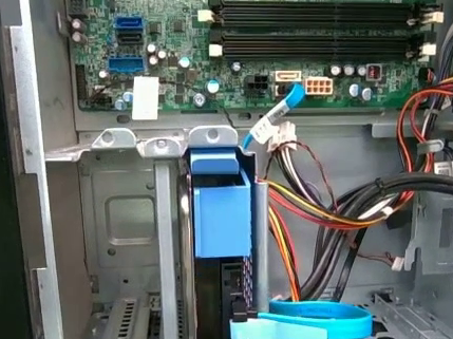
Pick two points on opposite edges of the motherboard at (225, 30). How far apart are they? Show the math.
Actual span ≈ 23.6 cm
Edge pixels: (69, 30), (432, 30)
Span in pixels = 432 − 69 = 363 px
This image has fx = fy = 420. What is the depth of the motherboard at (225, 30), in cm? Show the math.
Depth = focal length × actual span ÷ span in pixels = 420 × 23.6 ÷ 363 = 27.3 cm
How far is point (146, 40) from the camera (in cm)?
26.7
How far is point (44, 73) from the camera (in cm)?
21.4
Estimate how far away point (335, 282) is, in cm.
32.2
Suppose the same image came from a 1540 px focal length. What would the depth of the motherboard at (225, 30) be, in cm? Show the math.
Depth = focal length × actual span ÷ span in pixels = 1540 × 23.6 ÷ 363 = 100.1 cm
